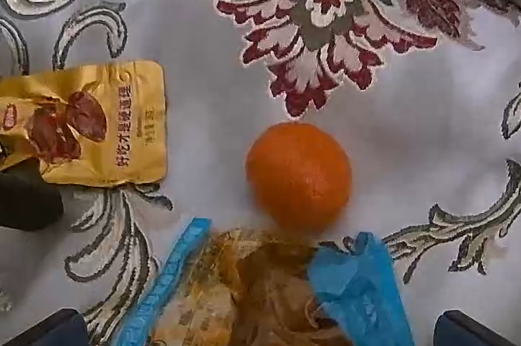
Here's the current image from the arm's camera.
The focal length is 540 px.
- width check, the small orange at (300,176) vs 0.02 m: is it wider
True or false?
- true
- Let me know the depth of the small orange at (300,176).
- 17.4 cm
